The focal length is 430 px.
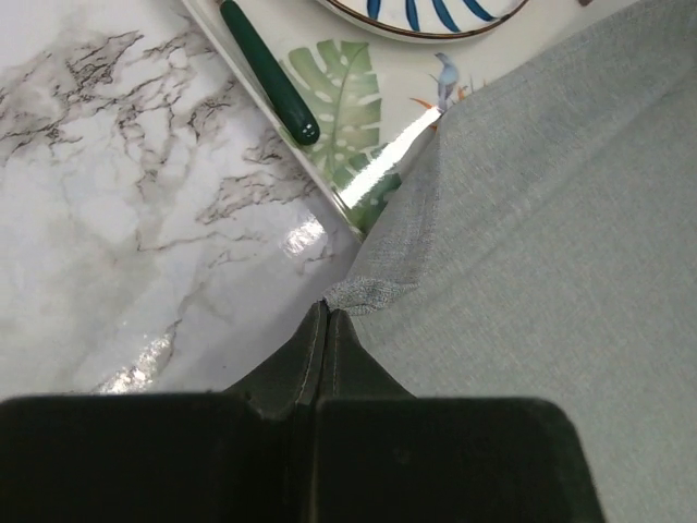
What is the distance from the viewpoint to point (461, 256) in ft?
0.802

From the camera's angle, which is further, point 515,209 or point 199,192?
point 515,209

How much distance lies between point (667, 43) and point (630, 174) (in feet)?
0.327

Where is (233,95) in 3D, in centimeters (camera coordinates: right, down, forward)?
(-6.4, -9.2, 22.9)

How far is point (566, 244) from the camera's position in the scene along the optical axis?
0.889 feet

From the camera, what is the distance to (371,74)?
0.815 ft

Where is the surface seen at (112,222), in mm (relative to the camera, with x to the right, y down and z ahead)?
(-117, -21, 207)

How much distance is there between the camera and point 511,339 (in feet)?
0.836

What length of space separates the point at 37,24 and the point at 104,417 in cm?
25.1

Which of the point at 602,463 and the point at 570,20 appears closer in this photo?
the point at 602,463

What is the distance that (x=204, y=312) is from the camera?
8.56 inches

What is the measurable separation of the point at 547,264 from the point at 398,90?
0.141 meters

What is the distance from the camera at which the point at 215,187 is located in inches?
8.79

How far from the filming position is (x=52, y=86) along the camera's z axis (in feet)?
0.667

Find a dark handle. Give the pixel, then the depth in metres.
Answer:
[267, 70], 0.221 metres

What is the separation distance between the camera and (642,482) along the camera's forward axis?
0.272 m

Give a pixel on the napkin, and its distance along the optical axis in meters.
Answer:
[545,219], 0.265 meters

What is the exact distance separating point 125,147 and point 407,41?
172 mm

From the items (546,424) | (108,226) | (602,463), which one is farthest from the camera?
(602,463)
